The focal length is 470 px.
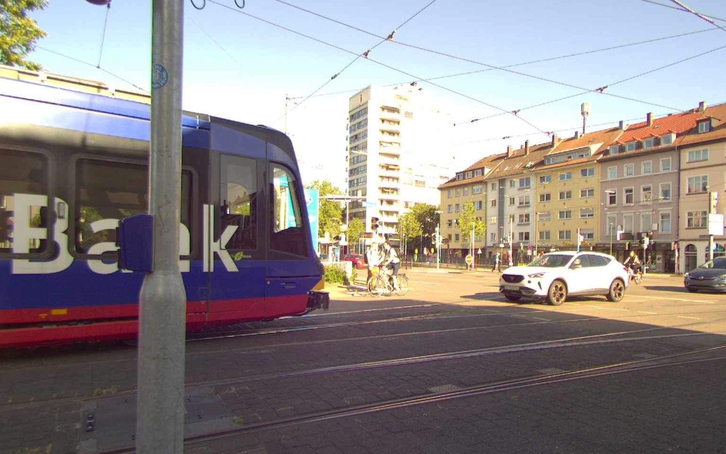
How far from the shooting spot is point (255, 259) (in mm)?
7232

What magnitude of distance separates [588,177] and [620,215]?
6951 mm

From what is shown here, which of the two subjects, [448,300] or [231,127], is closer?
[231,127]

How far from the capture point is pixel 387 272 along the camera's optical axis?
16.4 meters

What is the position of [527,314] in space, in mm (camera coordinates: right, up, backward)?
(3574, -1844, -10100)

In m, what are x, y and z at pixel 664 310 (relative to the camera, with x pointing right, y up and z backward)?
(7.35, -1.96, -11.26)

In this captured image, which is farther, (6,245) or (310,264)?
(310,264)

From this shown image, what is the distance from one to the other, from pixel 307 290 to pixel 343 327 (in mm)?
883

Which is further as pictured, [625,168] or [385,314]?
[625,168]

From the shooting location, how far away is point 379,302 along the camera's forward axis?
1240cm

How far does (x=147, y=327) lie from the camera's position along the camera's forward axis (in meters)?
6.30

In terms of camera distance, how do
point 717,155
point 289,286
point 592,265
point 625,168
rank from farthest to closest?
1. point 625,168
2. point 717,155
3. point 592,265
4. point 289,286

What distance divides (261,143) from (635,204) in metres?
62.9

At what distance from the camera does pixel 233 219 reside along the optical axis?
276 inches

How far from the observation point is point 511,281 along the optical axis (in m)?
13.8

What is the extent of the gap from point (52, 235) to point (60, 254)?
0.23m

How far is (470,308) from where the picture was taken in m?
11.1

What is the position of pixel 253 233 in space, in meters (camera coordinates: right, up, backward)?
(-1.69, -0.10, -7.23)

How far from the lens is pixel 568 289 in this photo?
1344cm

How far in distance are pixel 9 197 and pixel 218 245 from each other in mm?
2500

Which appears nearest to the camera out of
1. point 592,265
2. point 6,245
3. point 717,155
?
point 6,245

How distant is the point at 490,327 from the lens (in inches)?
323

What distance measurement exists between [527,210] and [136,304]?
73.3 meters
